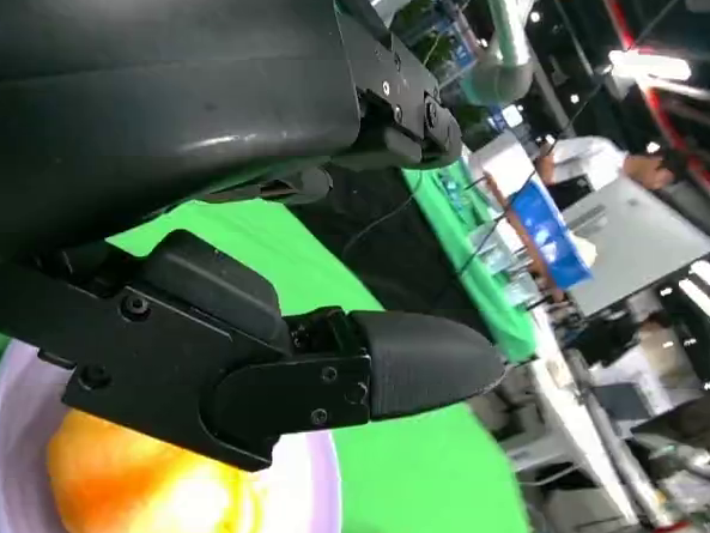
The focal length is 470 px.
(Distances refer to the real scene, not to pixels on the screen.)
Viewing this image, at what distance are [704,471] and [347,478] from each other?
9.661 feet

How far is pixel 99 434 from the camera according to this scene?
0.563 ft

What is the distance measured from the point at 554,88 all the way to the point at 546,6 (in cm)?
87.1

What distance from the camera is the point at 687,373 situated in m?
4.165

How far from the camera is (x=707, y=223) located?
15.637 ft

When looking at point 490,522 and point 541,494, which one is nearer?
point 490,522

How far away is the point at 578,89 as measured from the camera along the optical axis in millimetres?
5391

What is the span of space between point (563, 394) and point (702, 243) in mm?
504

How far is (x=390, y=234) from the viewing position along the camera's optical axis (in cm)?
88.2

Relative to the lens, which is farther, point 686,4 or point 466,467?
point 686,4

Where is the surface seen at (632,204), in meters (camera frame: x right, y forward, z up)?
(0.851, 1.415, 0.192)

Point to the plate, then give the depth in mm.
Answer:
(321, 488), 286 mm

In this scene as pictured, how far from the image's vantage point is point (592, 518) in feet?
8.567

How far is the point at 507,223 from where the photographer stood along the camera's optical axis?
3.249ft

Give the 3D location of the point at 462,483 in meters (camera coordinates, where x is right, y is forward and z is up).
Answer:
(0.116, 0.501, -0.235)

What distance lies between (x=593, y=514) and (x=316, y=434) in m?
3.010

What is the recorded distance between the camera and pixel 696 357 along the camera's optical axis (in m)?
4.312

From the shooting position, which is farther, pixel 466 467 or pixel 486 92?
pixel 486 92
